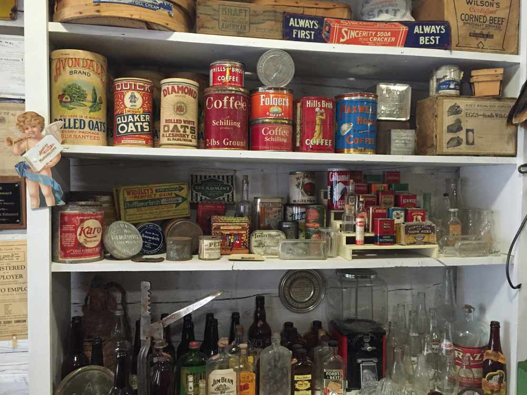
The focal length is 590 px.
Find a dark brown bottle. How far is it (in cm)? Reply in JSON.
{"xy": [75, 348], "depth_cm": 162.3}
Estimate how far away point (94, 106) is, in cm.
153.1
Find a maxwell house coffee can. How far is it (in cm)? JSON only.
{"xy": [356, 123], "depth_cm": 165.1}
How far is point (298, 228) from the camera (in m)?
1.76
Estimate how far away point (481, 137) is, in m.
1.70
